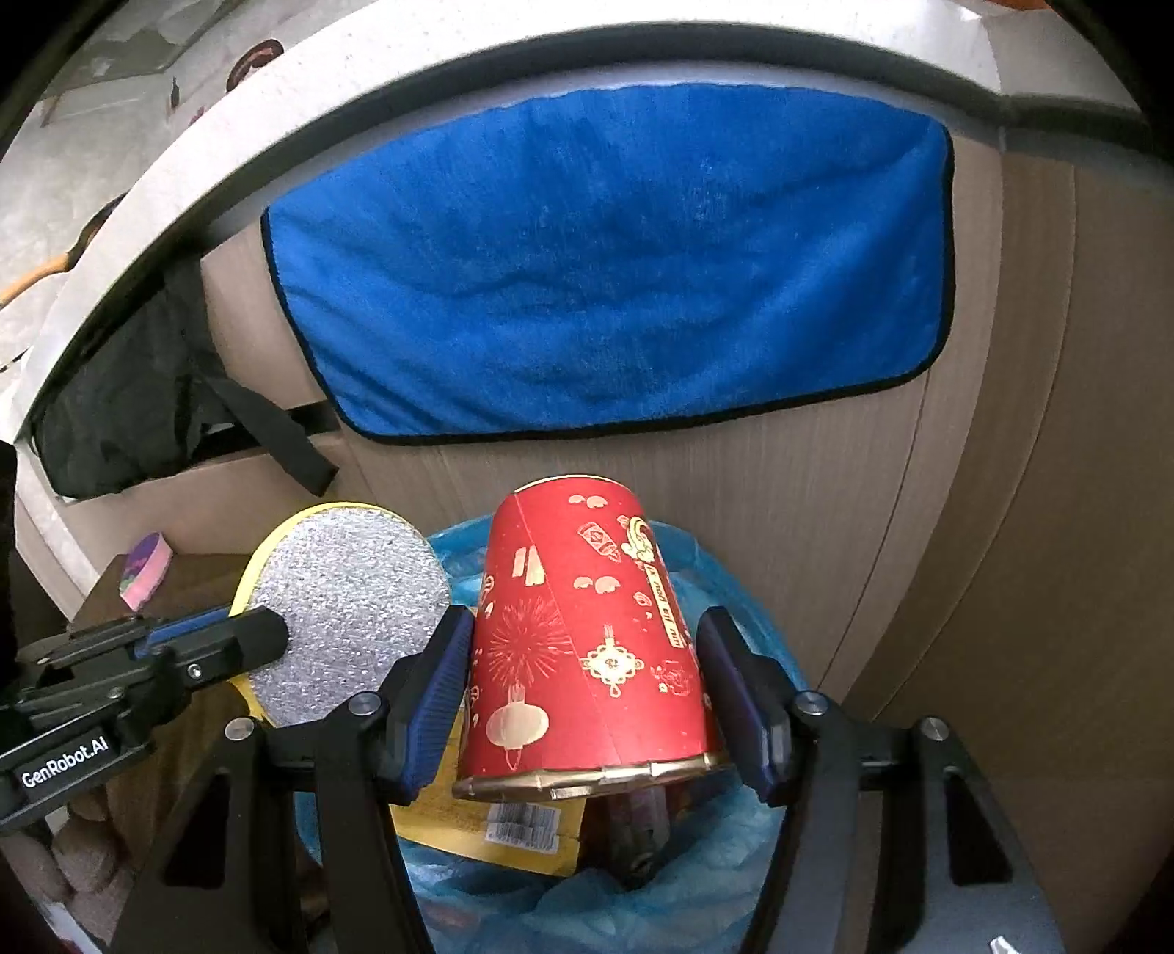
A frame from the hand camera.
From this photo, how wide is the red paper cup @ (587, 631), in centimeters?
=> 5.1 centimeters.
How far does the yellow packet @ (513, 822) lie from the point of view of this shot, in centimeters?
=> 16.9 centimeters.
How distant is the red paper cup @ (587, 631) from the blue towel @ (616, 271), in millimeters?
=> 155 millimeters.
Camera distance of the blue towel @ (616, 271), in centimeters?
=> 18.0 centimeters.
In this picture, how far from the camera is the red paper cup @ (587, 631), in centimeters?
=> 9.2 centimeters.
